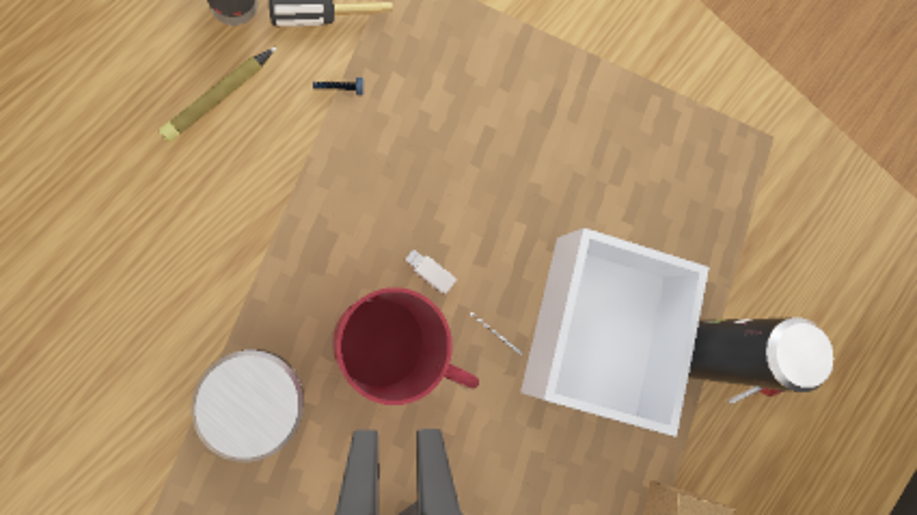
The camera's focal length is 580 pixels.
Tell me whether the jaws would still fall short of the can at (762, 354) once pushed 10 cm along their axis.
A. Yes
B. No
A
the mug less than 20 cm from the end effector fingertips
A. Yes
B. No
B
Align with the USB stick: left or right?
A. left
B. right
B
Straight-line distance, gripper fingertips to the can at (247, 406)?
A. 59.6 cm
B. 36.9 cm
B
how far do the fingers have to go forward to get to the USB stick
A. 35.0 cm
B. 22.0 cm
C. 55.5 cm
A
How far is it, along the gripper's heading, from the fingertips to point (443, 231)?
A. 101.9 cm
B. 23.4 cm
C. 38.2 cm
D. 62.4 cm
C
